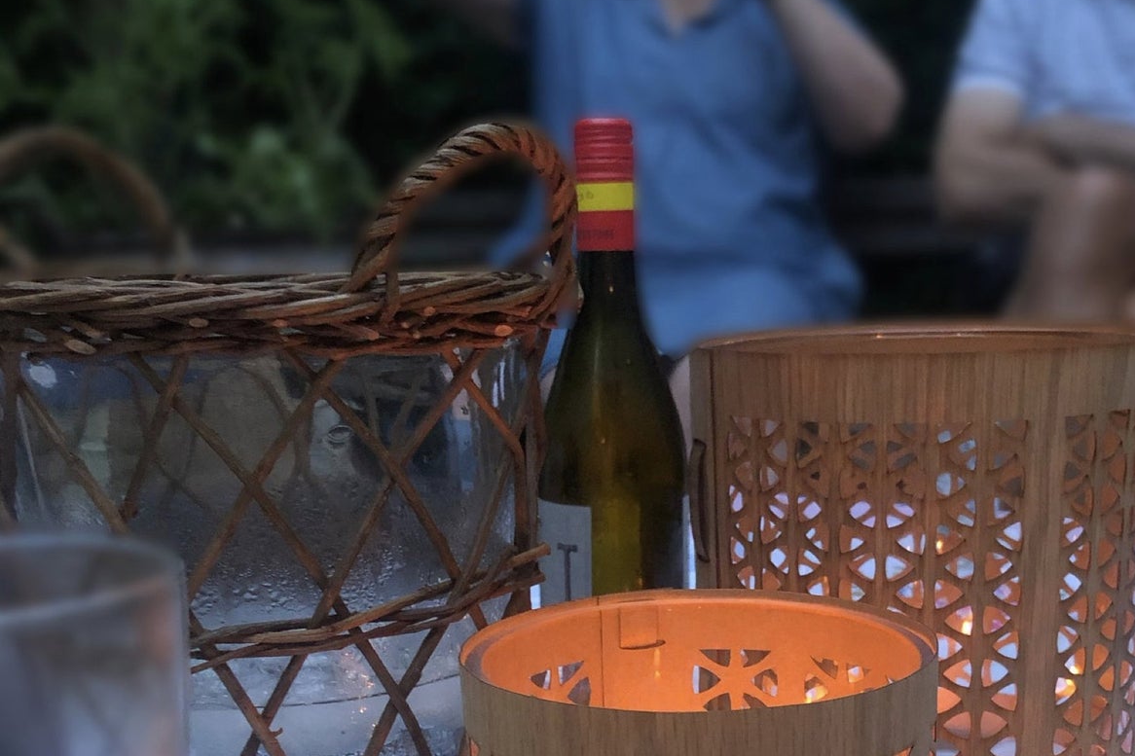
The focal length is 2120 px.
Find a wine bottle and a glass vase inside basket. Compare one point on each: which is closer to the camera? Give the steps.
Wine bottle: at (609, 410), depth ≈ 95.6 cm
Glass vase inside basket: at (291, 564), depth ≈ 66.9 cm
Compare the depths: 66.9 < 95.6
Answer: glass vase inside basket
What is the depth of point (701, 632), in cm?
67.6
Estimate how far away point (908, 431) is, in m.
0.719
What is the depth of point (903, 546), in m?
0.736
